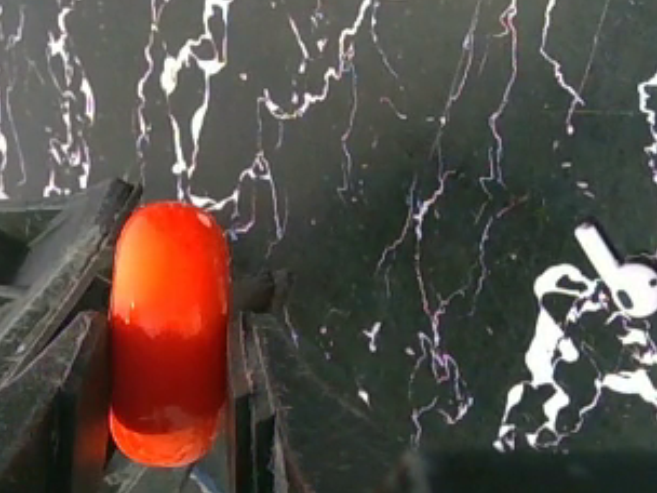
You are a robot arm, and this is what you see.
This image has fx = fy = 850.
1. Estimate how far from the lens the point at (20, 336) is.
It's roughly 16.6cm from the lens.
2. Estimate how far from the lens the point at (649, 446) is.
It's roughly 29.0cm from the lens.
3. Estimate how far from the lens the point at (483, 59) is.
It's roughly 28.3cm from the lens.
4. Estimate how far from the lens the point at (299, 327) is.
It's roughly 40.4cm from the lens.
